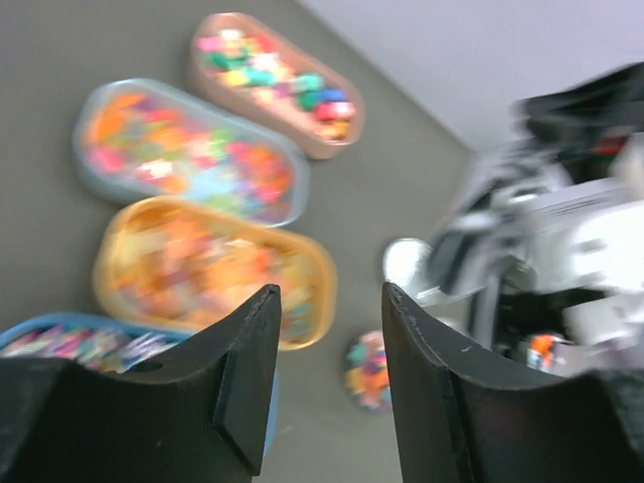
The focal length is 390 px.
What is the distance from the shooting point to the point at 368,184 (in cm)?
50.3

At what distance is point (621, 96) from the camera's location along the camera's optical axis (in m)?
0.22

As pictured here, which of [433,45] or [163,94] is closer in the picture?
[163,94]

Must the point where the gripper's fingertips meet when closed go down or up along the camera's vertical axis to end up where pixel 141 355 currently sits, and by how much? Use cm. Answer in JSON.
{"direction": "down", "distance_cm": 6.3}

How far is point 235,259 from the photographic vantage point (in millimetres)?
357

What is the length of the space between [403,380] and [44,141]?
0.35 metres

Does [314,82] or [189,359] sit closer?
[189,359]

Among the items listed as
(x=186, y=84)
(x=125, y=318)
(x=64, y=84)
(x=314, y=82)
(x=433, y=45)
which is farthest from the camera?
(x=433, y=45)

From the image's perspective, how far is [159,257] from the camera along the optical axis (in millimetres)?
315

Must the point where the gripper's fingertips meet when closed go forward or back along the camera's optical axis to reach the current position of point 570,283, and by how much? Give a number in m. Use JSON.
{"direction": "forward", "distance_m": 0.026}

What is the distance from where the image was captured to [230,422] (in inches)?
3.15

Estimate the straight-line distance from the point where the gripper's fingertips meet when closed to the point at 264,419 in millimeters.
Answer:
51

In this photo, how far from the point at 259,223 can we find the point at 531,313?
37.8 cm

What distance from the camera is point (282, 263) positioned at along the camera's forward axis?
382mm

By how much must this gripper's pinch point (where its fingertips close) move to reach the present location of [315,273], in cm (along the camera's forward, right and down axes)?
(23.2, -1.2, 1.1)

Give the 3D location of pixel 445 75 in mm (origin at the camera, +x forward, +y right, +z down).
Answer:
(629, 190, -267)

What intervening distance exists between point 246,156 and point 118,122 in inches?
4.61

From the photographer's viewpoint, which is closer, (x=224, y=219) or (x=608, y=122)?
(x=608, y=122)

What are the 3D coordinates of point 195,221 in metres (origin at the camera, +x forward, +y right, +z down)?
(0.339, -0.114, -0.017)

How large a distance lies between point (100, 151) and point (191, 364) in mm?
303

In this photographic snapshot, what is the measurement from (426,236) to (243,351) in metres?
0.47

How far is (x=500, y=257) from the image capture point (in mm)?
201

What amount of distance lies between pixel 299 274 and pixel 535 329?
1.132 feet

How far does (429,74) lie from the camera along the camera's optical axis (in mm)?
635

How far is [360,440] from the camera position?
38.4cm

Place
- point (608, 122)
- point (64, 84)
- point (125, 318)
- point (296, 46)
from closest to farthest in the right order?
point (608, 122)
point (125, 318)
point (64, 84)
point (296, 46)

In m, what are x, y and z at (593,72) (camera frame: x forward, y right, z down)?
(0.560, 0.384, -0.244)
